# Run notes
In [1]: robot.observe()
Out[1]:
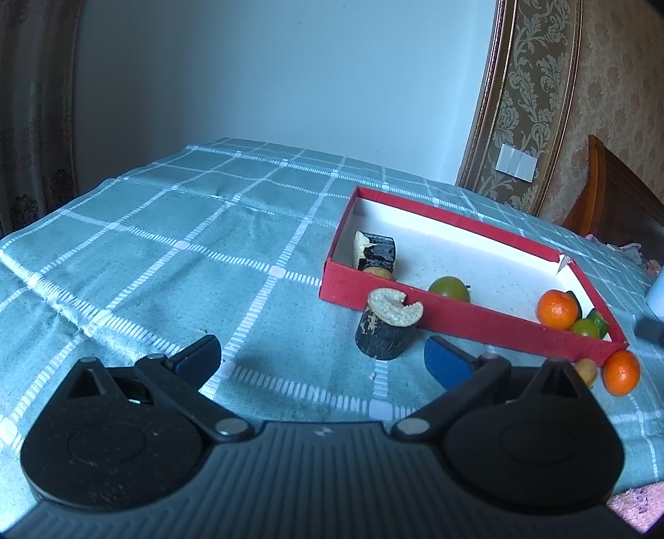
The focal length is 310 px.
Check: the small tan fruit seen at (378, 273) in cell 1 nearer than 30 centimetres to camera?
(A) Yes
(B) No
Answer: A
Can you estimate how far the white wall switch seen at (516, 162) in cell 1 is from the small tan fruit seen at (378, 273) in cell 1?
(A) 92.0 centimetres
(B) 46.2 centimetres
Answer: A
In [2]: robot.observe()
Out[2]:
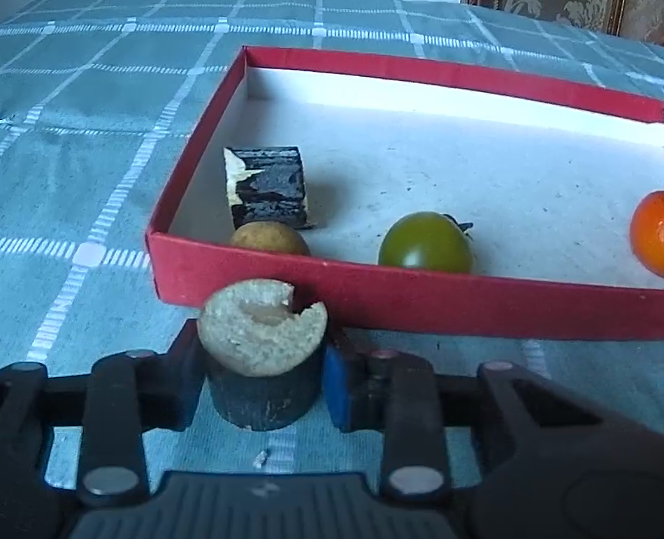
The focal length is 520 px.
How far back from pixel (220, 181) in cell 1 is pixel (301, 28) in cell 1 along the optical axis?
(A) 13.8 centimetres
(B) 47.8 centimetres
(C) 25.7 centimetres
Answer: C
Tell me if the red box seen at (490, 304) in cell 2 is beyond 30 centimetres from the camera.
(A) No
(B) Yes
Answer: A
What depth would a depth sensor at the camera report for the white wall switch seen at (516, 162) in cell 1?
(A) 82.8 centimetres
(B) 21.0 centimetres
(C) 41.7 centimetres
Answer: A
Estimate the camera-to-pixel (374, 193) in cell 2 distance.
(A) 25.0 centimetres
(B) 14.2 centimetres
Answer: A
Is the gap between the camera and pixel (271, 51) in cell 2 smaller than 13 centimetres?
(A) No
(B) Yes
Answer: A
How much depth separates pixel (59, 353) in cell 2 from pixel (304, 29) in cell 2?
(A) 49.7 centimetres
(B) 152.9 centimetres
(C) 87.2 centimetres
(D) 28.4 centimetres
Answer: D
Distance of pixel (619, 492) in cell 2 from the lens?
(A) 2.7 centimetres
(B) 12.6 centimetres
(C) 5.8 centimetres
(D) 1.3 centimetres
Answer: C
